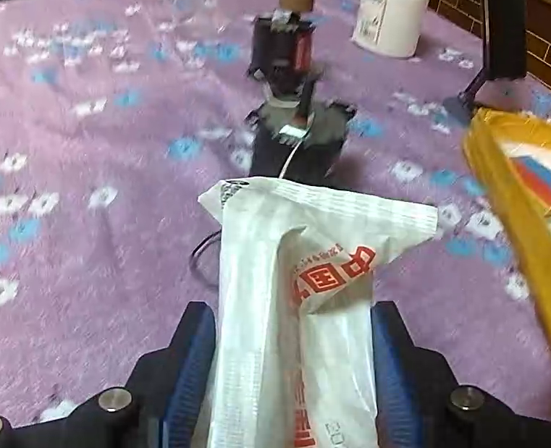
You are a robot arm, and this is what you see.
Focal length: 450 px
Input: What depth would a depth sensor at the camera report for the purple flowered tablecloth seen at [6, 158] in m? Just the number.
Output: 0.281
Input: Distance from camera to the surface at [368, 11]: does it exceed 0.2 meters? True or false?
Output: true
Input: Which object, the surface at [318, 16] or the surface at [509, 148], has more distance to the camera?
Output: surface at [318, 16]
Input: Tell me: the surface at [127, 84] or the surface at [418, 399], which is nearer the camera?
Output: surface at [418, 399]
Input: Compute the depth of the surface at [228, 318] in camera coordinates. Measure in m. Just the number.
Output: 0.098
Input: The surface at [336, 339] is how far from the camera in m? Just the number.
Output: 0.111
